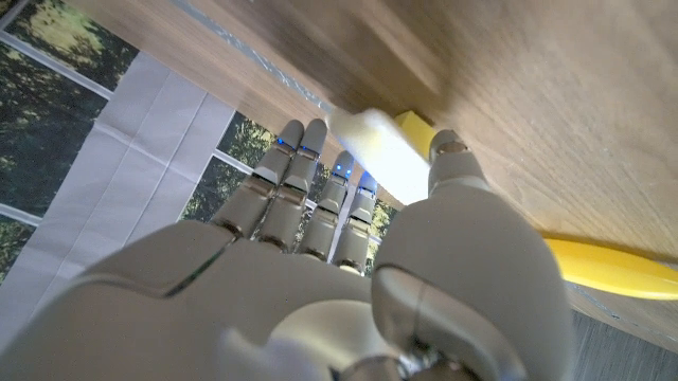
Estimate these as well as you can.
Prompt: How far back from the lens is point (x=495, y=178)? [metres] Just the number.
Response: 0.187

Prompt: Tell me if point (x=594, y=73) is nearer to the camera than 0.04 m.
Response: no

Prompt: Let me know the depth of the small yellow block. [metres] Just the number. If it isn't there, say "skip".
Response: 0.153

